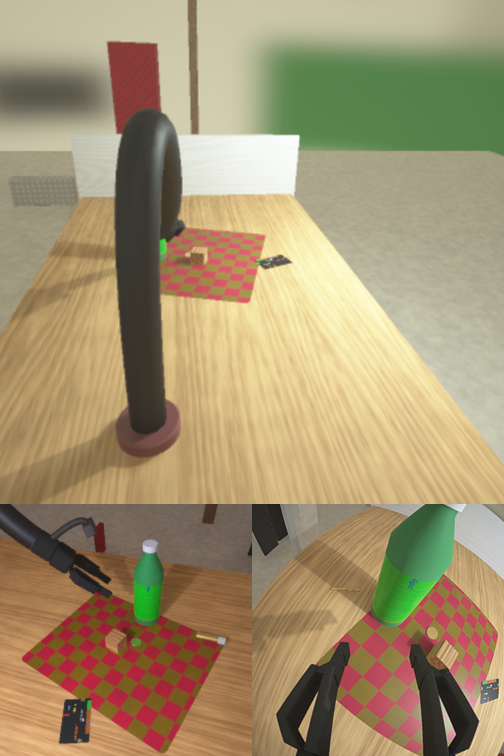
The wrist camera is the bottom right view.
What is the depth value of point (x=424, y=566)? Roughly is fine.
10 centimeters

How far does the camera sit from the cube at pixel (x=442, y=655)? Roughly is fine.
19 centimeters

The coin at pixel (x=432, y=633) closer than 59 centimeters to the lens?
yep

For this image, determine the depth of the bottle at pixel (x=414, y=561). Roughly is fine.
10 centimeters

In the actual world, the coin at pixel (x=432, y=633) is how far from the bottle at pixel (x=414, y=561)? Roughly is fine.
17 centimeters

